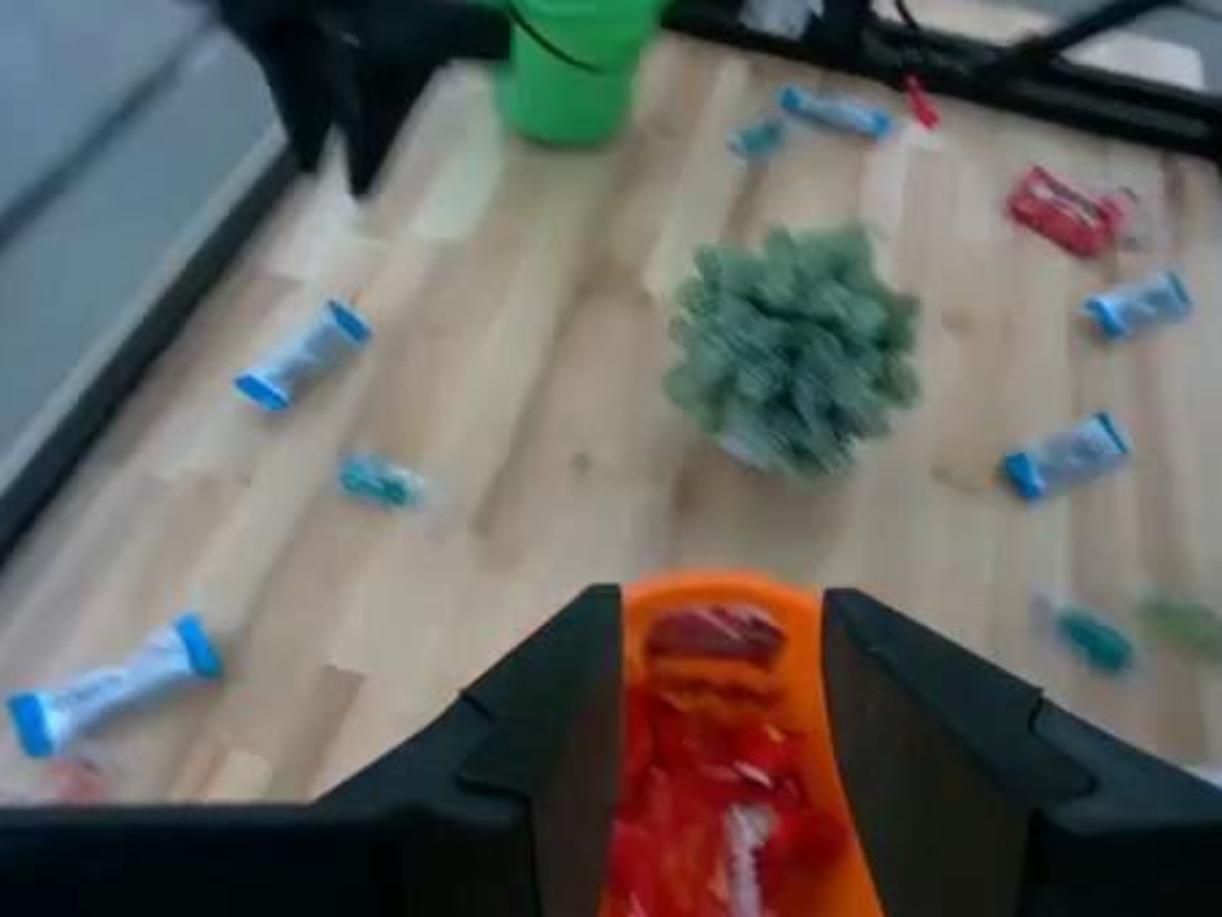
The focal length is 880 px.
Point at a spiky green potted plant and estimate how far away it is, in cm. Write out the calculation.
Pixel: (791, 330)
Opposite edges: (791, 233), (791, 476)
Apparent span = 476 - 233 = 243 px
Real span ≈ 13.3 cm
Distance from the camera = focal length * real span / apparent span = 880 * 13.3 / 243 = 48.2 cm
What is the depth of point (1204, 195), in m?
0.741
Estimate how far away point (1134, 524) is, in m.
0.551
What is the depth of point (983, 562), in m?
0.527
